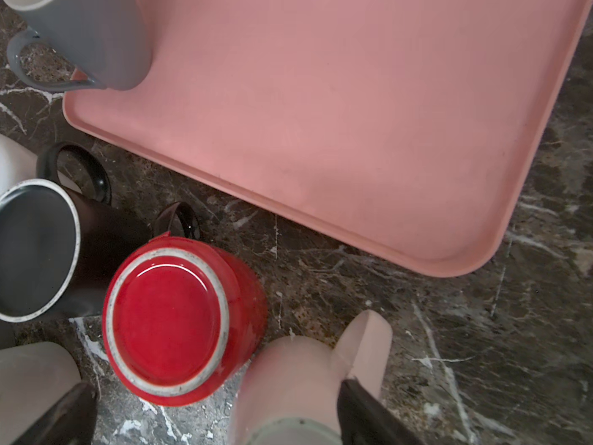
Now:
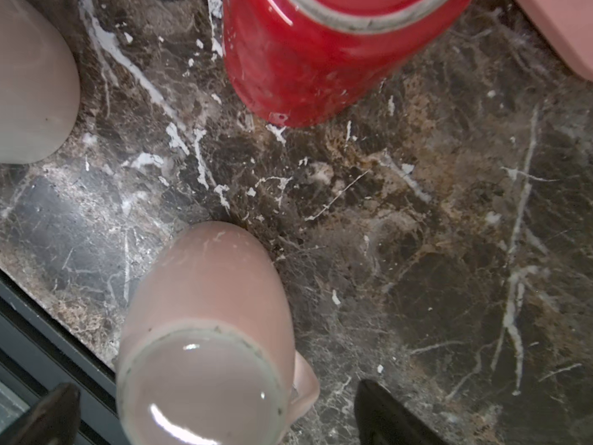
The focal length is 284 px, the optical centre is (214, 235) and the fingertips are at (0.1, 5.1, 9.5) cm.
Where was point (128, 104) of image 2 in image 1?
[112, 386]
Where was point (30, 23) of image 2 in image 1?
[42, 361]
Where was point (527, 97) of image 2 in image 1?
[400, 296]
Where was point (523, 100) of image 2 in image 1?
[398, 300]
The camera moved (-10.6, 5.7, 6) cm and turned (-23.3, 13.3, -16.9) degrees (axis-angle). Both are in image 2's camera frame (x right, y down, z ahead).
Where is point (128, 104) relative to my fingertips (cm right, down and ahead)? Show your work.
Match in image 1: (112, 386)
Lens distortion: small, but non-square pixels can throw off triangulation
Depth by eye ≈ 17.1 cm
Right of the camera ≈ -5.2 cm
Down from the camera ≈ -7.4 cm
Offset = (right, down, depth) - fingertips = (-5.2, -7.4, 17.1) - (0.1, 5.1, 9.5) = (-5.3, -12.5, 7.6) cm
If I closed now, would that point be between the fingertips? no
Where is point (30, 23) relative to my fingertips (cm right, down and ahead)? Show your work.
Match in image 1: (42, 361)
Lens distortion: small, but non-square pixels can throw off triangulation
Depth by eye ≈ 13.5 cm
Right of the camera ≈ -8.8 cm
Down from the camera ≈ -9.4 cm
Offset = (right, down, depth) - fingertips = (-8.8, -9.4, 13.5) - (0.1, 5.1, 9.5) = (-8.9, -14.5, 4.0) cm
If I closed now, would that point be between the fingertips? no
